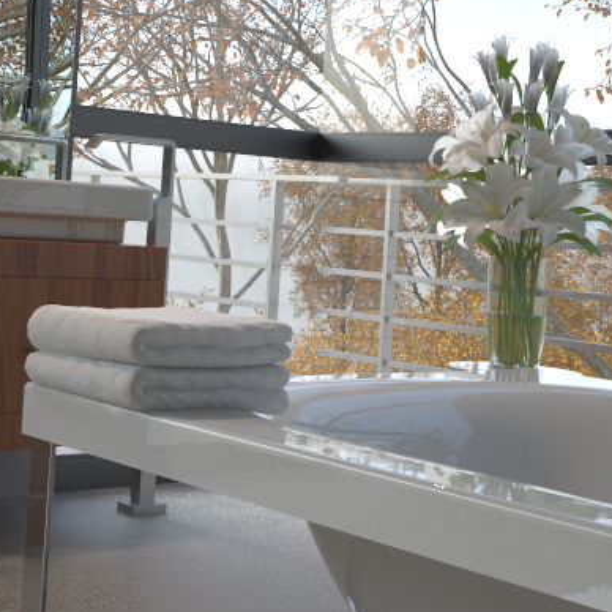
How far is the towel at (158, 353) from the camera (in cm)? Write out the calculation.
Edges: (26, 363), (288, 370)
Physical span ≈ 41.2 cm
Span in pixels = √((288 - 26)² + (370 - 363)²) = 262 px
Focal length ≈ 1400 px
Depth = focal length × physical span / span in pixels = 1400 × 41.2 / 262 = 220.2 cm
